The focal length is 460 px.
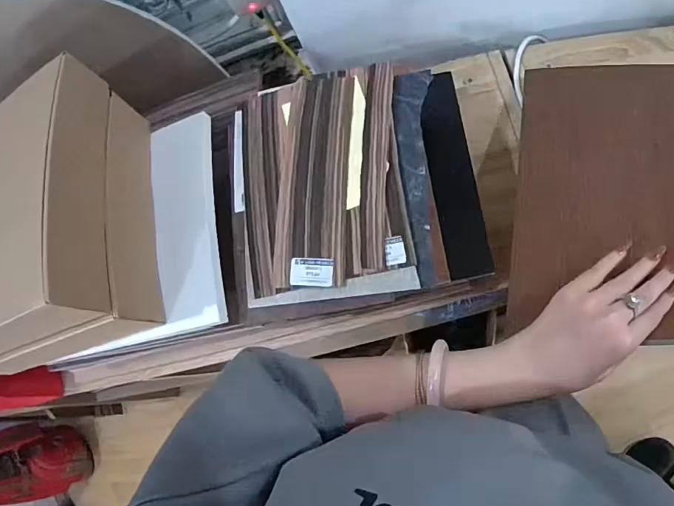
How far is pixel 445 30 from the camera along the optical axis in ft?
1.674

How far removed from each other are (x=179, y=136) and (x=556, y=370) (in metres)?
0.389

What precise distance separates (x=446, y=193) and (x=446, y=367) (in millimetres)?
184

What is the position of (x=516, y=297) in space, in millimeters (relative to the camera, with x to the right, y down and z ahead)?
(155, 40, 373)

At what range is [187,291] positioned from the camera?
392 mm

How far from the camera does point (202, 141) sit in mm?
415

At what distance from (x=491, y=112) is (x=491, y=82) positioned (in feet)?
0.138

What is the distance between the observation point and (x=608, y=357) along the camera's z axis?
0.881 ft

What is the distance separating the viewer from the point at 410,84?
0.400m

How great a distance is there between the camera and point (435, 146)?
1.450 feet

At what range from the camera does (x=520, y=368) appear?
0.296 meters

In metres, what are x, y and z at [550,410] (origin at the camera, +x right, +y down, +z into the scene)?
(0.172, 0.136, 0.335)

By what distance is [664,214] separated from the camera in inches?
12.74

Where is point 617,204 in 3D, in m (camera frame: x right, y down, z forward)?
(0.249, -0.045, 0.351)

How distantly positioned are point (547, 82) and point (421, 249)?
271 millimetres

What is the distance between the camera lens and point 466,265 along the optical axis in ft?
1.351
